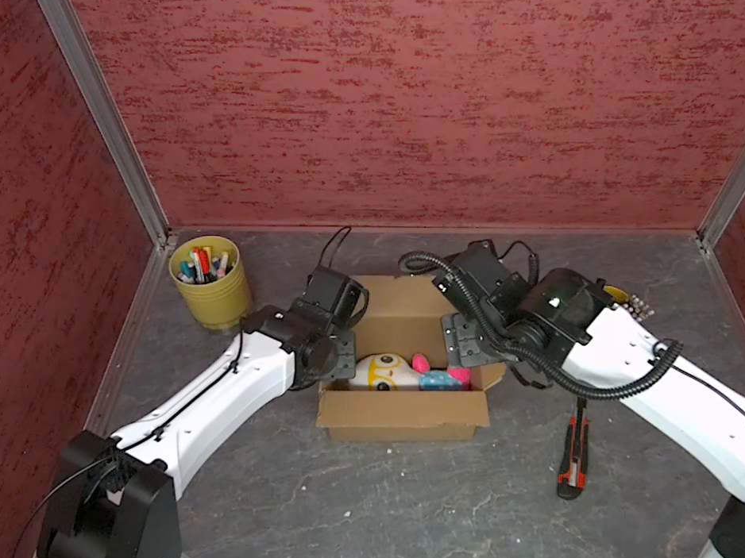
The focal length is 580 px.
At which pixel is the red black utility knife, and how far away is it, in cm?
(574, 474), 89.3 cm
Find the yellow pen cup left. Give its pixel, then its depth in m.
(209, 270), 1.007 m
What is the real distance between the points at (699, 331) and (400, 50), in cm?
74.3
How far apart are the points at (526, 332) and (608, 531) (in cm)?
51.3
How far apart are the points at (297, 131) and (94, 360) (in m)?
0.556
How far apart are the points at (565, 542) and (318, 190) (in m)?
0.781
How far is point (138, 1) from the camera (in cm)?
89.2
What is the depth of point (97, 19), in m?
0.913
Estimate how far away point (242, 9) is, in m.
0.892
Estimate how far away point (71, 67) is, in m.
0.943
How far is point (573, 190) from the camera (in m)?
1.178
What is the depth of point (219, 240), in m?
1.005
